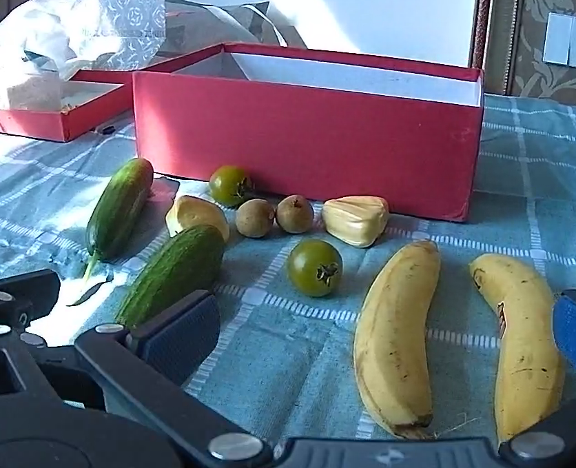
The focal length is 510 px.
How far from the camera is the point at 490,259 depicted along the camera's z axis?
0.314m

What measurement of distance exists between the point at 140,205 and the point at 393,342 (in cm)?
24.1

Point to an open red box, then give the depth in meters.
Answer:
(302,140), 0.405 meters

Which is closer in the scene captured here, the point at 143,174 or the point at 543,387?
the point at 543,387

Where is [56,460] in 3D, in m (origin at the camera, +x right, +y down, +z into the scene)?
(-0.030, 0.028, 0.056)

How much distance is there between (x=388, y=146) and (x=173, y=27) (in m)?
0.501

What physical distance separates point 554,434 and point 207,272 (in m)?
0.271

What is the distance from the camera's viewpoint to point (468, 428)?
223 millimetres

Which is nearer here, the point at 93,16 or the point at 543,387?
the point at 543,387

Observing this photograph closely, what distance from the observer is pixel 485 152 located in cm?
53.4

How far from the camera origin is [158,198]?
1.416ft

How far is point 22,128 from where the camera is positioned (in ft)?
1.837

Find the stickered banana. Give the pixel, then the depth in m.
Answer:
[521, 340], 0.238 m

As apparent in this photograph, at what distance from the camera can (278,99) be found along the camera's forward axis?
396mm

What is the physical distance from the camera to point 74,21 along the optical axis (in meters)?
0.764

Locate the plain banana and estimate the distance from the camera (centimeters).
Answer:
(395, 333), 24.6 centimeters

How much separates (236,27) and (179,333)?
747mm

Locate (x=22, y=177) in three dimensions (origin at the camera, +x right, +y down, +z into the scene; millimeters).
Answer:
(-270, -47, 468)

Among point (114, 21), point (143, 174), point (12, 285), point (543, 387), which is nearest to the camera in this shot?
point (12, 285)

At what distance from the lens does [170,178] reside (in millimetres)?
468
